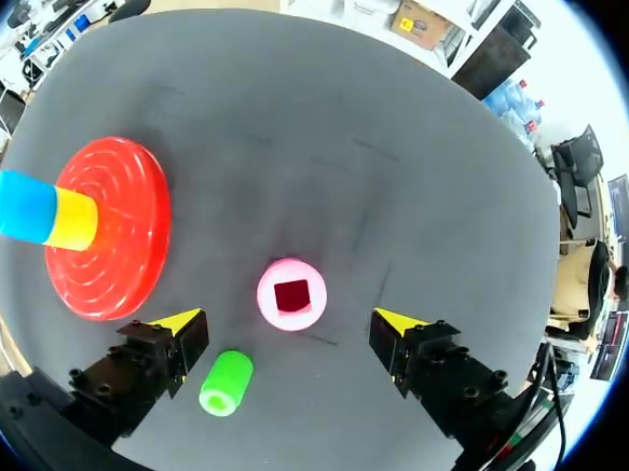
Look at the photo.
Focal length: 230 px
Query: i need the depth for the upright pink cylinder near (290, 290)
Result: Approximately 110 mm.
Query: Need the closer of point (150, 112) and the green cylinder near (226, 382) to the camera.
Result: Pretty sure it's the green cylinder near (226, 382).
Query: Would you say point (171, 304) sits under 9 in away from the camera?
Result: Yes.
